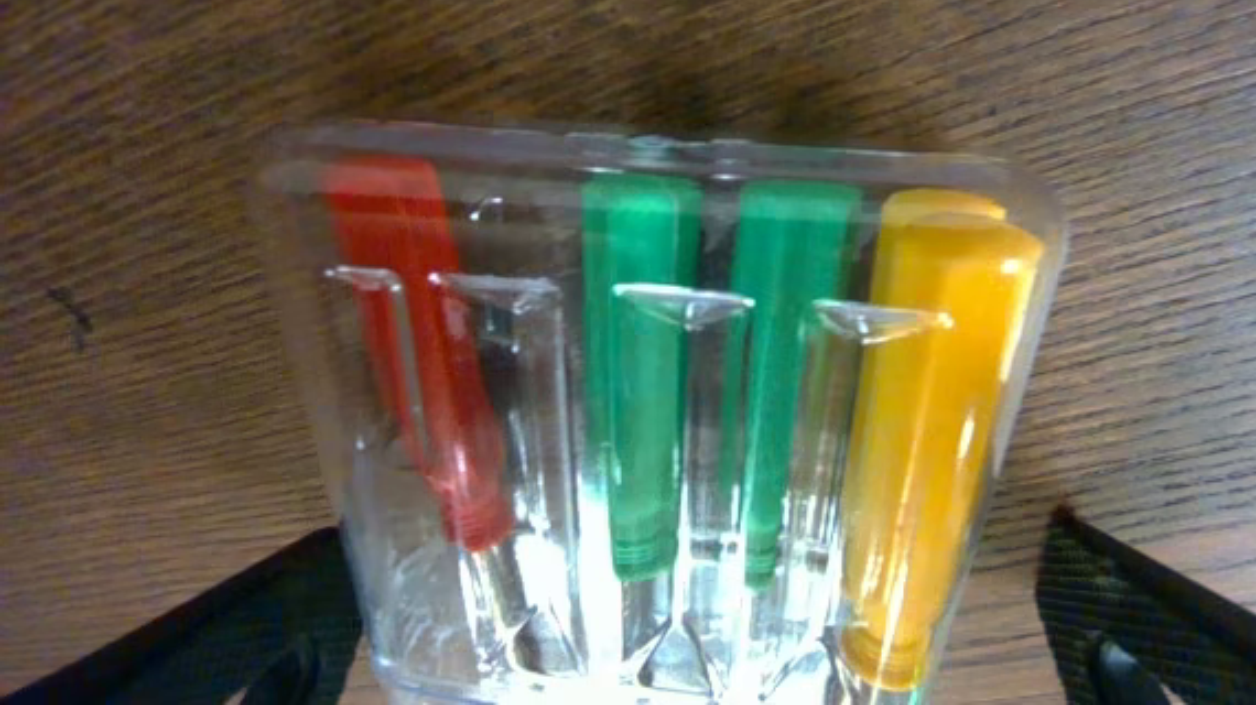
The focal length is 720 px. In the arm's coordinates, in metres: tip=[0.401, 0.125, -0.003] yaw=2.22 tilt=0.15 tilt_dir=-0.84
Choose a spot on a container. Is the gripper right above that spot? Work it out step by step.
Container: pixel (664, 349)
Where the gripper would land: (699, 563)
Offset right in the picture ≈ -0.002 m
Offset up in the picture ≈ 0.039 m
Picture right, in the arm's axes = (cos(yaw), sin(yaw)) = (cos(2.22), sin(2.22)) = (-0.605, 0.797)
Picture up, in the arm's axes = (-sin(yaw), cos(yaw)) = (-0.797, -0.605)
Move = offset right * picture right + offset up * picture up = -0.002 * (-0.605, 0.797) + 0.039 * (-0.797, -0.605) = (-0.030, -0.025) m
Target = tip + move = (0.401, 0.125) + (-0.030, -0.025) = (0.371, 0.100) m
Distance to move = sqrt((-0.030)^2 + (-0.025)^2) = 0.039 m
Lined up (within 0.02 m)? 0.039 >= 0.02, so no
